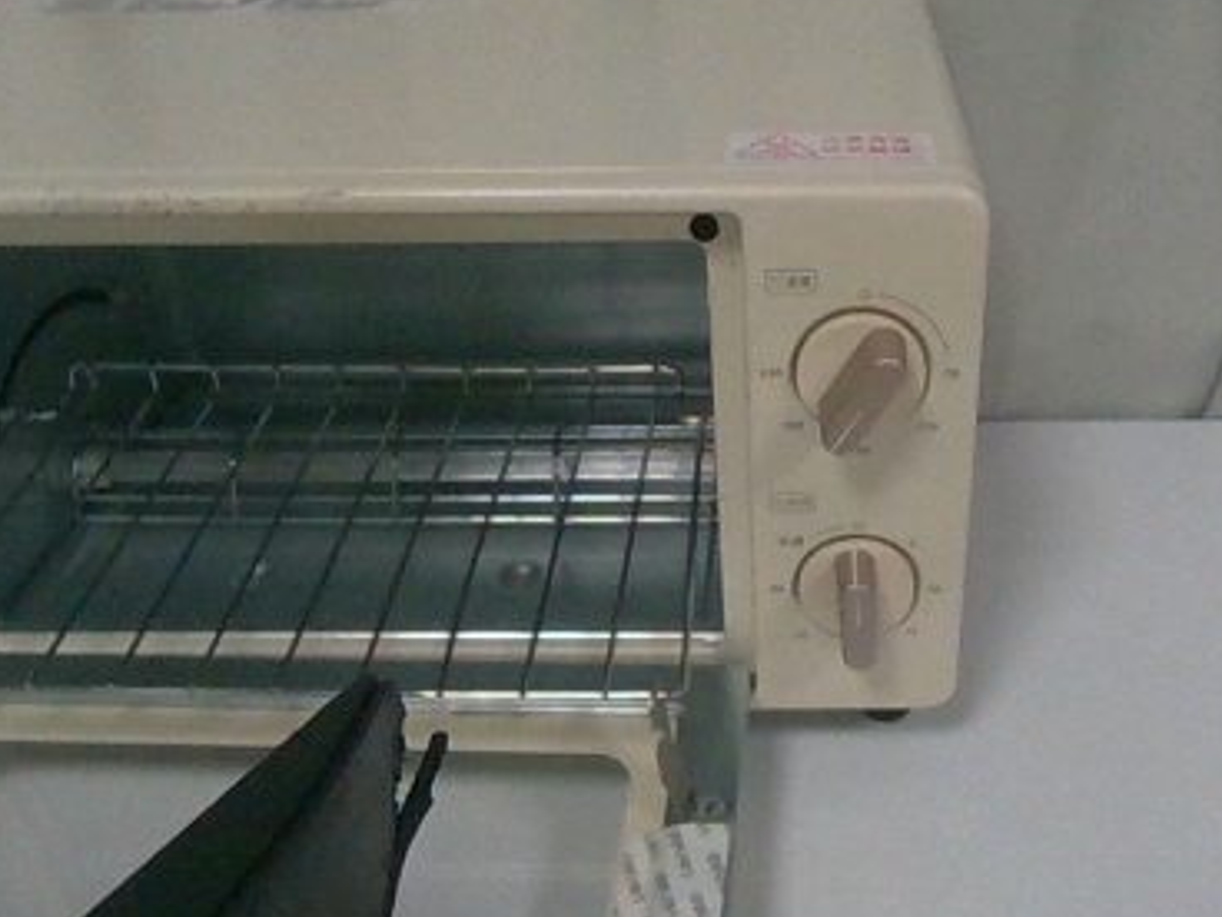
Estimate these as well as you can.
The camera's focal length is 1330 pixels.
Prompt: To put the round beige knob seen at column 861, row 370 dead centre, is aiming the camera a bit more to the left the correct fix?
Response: no

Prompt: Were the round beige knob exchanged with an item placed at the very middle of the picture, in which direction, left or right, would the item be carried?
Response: right

